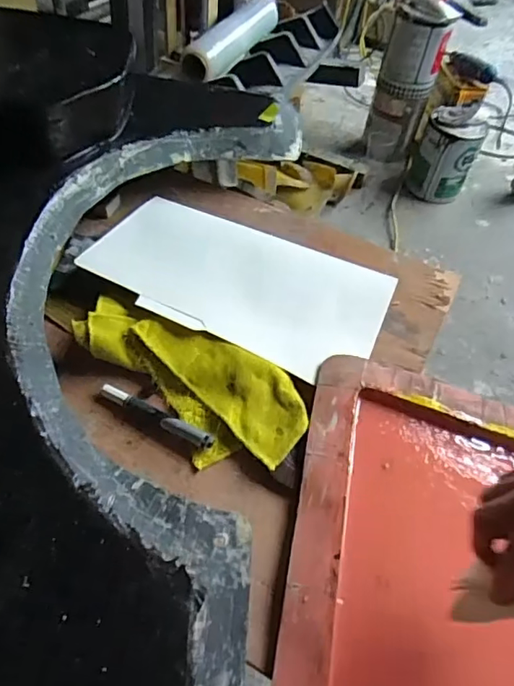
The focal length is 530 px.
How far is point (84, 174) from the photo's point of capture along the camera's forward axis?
0.670 meters

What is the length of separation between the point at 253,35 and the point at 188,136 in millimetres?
756

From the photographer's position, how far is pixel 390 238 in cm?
153.9

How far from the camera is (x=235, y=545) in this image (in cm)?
44.6

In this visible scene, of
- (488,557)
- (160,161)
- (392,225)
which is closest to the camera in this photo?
(488,557)

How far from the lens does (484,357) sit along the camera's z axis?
1.241 meters

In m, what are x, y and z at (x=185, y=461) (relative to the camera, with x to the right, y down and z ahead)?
(-0.072, 0.119, 0.524)

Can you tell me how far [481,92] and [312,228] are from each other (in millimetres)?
1146

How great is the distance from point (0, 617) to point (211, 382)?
0.285 meters

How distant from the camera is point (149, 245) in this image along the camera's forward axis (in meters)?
0.668

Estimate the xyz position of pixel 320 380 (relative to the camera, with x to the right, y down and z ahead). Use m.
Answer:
(0.069, 0.042, 0.583)

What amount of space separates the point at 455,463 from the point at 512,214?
1.332 metres

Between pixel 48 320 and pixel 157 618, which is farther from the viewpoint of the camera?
pixel 48 320

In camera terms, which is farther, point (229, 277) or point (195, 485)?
point (229, 277)

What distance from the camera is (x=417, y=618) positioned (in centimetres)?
45.9

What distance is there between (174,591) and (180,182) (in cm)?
61.1

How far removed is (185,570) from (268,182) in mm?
1242

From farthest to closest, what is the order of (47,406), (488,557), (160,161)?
(160,161) > (47,406) > (488,557)

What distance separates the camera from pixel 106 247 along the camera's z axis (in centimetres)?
65.5

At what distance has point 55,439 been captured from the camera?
1.541ft

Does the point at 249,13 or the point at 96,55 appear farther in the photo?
the point at 249,13

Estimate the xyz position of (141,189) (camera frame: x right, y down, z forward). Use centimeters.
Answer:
(-17.4, -23.0, 78.3)

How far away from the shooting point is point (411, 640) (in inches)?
17.80
